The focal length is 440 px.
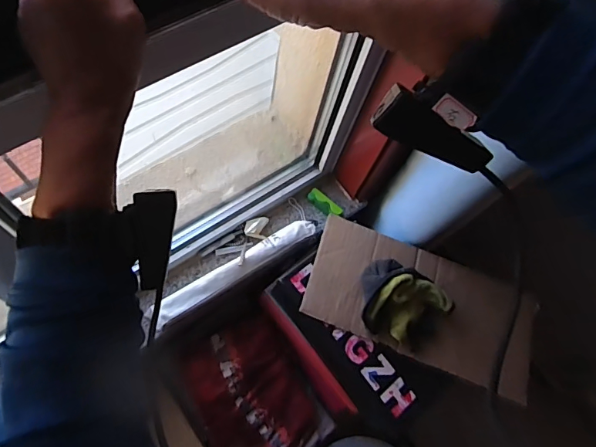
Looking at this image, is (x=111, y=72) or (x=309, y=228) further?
(x=309, y=228)

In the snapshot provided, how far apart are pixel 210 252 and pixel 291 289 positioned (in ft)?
0.62

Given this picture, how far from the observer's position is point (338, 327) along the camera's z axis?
29.45 inches

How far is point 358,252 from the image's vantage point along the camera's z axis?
797mm

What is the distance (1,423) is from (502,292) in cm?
77.5

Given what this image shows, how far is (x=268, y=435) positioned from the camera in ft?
3.02

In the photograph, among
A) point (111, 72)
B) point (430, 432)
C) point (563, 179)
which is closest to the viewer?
point (563, 179)

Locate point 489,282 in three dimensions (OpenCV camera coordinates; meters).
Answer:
(0.333, 0.100, 0.829)

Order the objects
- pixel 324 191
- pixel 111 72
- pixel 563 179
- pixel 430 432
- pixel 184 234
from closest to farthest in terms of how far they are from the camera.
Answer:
pixel 563 179, pixel 111 72, pixel 184 234, pixel 324 191, pixel 430 432

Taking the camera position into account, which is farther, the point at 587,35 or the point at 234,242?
the point at 234,242

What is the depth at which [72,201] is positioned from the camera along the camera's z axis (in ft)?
0.88

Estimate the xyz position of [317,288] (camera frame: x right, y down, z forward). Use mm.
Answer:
(29, 107, 755)

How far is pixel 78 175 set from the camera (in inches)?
10.64

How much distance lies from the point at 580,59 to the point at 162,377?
84.9cm

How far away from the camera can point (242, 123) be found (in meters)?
1.02

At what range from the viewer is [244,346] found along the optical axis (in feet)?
3.09

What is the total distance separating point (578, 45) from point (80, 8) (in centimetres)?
27.1

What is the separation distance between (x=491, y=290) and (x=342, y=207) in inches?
12.03

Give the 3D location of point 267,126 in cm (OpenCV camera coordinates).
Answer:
(-7.5, -22.9, 101.6)

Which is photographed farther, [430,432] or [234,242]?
[430,432]

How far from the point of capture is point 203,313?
35.95 inches

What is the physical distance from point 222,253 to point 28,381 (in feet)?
1.98

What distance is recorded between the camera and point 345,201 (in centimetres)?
93.7
